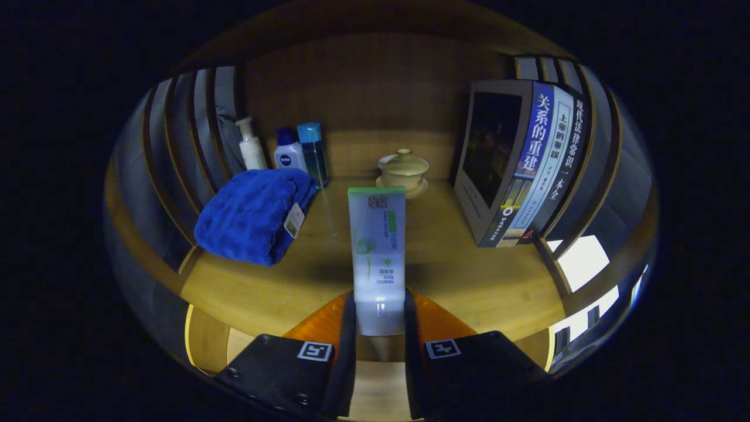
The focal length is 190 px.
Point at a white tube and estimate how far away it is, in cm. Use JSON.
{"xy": [376, 251], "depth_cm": 11.8}
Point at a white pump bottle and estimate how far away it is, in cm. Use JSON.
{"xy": [251, 146], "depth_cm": 29.5}
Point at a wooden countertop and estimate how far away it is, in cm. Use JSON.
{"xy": [469, 275], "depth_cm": 20.0}
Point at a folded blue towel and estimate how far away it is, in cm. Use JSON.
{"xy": [252, 213], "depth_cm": 21.3}
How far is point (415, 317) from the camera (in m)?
0.095
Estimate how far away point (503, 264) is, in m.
0.207
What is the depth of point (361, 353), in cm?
13.2
